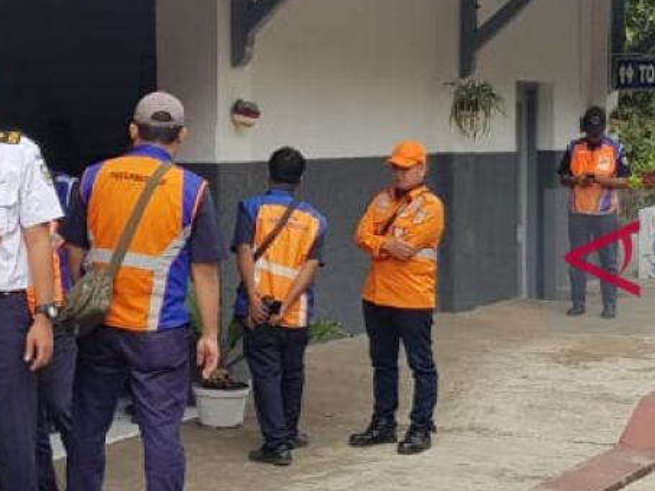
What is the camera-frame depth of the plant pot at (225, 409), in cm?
1043.8
